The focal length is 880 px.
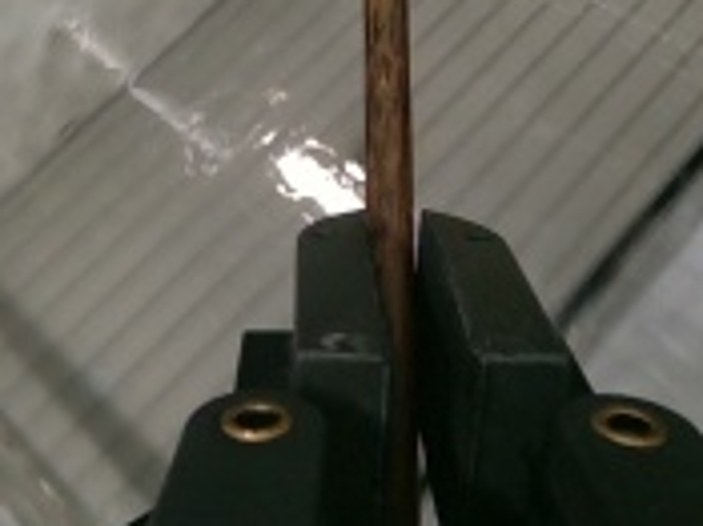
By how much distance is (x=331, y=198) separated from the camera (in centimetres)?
23.1

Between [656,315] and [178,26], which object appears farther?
[178,26]

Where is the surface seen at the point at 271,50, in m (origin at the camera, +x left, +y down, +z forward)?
(0.024, -0.063, 0.254)

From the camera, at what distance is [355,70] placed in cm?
24.6

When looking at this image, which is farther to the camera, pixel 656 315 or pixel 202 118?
pixel 202 118

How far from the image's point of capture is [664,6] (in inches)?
9.60

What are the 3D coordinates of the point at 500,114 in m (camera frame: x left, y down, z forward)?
(-0.040, -0.040, 0.236)

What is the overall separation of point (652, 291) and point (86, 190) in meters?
0.15

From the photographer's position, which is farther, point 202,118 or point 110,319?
point 202,118

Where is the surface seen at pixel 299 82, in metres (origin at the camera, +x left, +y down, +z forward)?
(0.015, -0.052, 0.248)

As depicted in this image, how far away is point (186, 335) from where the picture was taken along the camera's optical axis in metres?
0.22

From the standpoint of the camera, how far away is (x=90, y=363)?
22.2 cm

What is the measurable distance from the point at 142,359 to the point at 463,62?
0.12 metres

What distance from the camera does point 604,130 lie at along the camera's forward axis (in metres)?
0.23

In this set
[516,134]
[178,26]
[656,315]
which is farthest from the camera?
[178,26]

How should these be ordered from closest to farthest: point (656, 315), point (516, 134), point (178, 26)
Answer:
point (656, 315) < point (516, 134) < point (178, 26)

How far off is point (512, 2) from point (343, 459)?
8.09 inches

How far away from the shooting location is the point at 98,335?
0.738 ft

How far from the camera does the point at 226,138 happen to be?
243 mm

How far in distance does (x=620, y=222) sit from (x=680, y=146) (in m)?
0.03

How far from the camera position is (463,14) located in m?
0.25

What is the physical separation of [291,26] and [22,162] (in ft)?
0.29

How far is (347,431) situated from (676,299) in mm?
159
